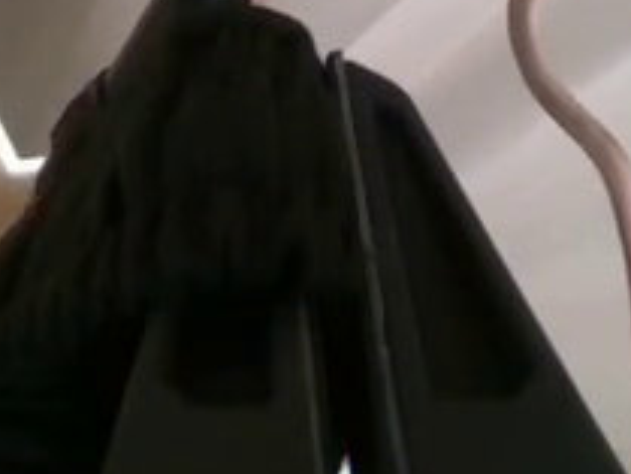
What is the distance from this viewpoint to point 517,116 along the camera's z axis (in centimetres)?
91.8

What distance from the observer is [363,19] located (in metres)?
0.855

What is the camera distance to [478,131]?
96.1 centimetres

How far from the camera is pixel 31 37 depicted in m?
1.031

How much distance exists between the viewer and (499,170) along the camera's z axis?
0.986 metres

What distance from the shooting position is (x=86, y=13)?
3.109ft

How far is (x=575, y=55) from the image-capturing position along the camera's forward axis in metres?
0.836

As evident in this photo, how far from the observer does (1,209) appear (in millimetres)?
1192

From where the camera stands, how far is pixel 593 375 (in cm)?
130.1
